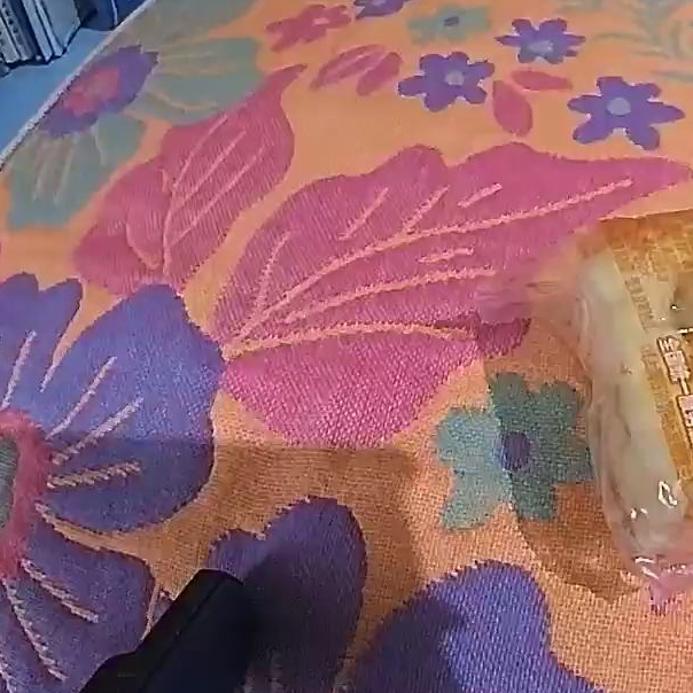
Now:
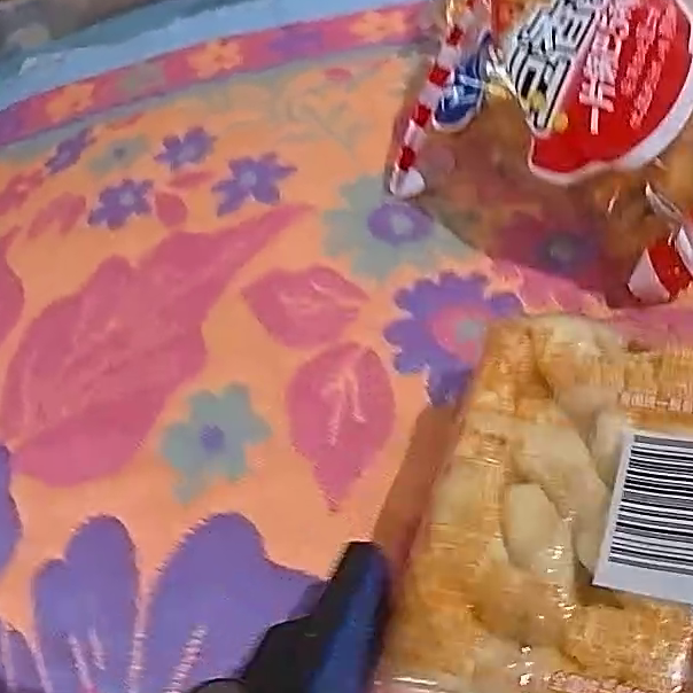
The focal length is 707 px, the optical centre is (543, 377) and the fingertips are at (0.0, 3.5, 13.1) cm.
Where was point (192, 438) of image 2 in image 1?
[484, 438]
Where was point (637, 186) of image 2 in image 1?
out of view
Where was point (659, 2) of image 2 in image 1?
out of view
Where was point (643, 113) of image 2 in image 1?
out of view
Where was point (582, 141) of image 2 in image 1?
out of view
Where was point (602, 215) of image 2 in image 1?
out of view
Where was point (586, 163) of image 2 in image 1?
out of view
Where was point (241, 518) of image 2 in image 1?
[527, 581]
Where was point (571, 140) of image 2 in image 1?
out of view
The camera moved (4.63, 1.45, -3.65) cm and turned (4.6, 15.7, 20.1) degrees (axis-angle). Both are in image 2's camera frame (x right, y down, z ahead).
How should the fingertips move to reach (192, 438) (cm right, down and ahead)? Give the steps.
Same point in image 1: (484, 438)
Lens distortion: too large to triangulate
Depth by eye ~ 15.1 cm
Right of the camera ~ -8.2 cm
Down from the camera ~ 1.4 cm
From the fingertips = (right, down, depth) - fingertips = (-8.2, 1.4, 15.1) - (0.0, 3.5, 13.1) = (-8.2, -2.1, 2.0) cm
If I closed now, would that point be between the fingertips? no
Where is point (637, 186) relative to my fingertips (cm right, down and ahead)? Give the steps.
Same point in image 1: out of view, so can't triangulate
Depth by eye ~ 16.4 cm
Right of the camera ~ 2.2 cm
Down from the camera ~ -4.6 cm
From the fingertips = (right, down, depth) - fingertips = (2.2, -4.6, 16.4) - (0.0, 3.5, 13.1) = (2.2, -8.1, 3.3) cm
If I closed now, would that point be between the fingertips? no
